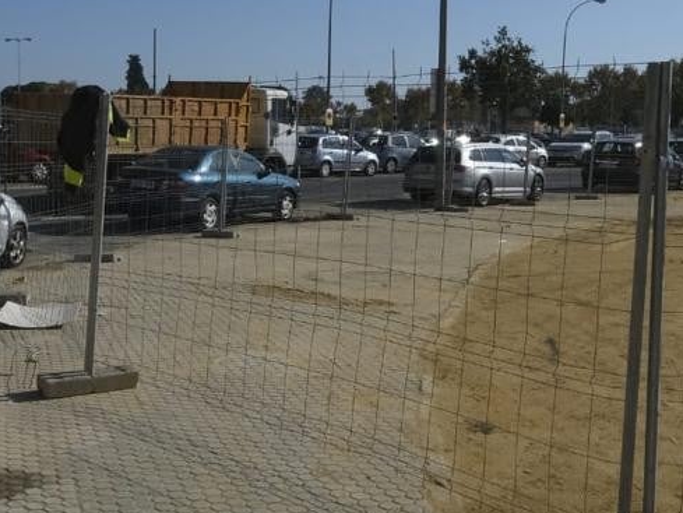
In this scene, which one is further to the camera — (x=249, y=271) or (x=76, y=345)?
(x=249, y=271)

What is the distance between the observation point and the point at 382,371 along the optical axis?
930cm

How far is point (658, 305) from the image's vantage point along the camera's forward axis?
4.64 meters

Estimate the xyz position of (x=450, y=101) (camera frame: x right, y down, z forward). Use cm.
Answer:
(321, -471, 3487)

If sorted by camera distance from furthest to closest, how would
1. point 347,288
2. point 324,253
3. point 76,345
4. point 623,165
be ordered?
point 623,165 > point 324,253 > point 347,288 > point 76,345

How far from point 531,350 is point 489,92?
168 ft

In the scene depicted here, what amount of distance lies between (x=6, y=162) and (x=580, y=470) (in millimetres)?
9638

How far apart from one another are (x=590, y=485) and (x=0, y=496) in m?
3.42

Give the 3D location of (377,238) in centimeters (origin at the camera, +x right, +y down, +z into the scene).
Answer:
(62, -32, 2041)

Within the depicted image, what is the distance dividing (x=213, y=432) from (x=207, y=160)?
13.6 m

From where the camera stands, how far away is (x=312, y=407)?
7851 millimetres

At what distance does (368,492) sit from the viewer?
238 inches

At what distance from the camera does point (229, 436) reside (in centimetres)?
695

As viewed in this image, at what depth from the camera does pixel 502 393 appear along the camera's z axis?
8.98 meters

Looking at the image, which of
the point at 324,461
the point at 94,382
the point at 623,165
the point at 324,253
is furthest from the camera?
the point at 623,165

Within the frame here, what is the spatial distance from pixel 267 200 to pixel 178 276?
805cm

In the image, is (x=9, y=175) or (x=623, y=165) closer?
(x=9, y=175)

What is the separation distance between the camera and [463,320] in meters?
12.1

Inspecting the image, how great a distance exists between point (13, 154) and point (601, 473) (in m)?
9.59

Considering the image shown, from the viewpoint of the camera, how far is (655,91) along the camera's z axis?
464 cm

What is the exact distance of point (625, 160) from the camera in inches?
1192

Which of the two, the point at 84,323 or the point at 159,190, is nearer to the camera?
the point at 84,323

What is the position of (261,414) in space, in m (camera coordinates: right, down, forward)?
(-0.55, 1.08, 7.55)
